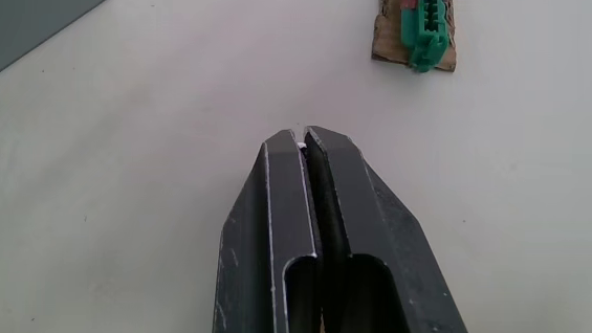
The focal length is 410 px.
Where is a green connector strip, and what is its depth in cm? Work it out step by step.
Location: (425, 39)
Edge pixels: (401, 7), (444, 7)
Apparent size = 444 - 401 = 43 px
Physical size: about 1.4 cm
Distance = focal length * physical size / apparent size = 410 * 1.4 / 43 = 13.3 cm
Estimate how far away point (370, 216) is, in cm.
6.4
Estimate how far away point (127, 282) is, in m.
0.11
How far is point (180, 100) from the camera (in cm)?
13.6
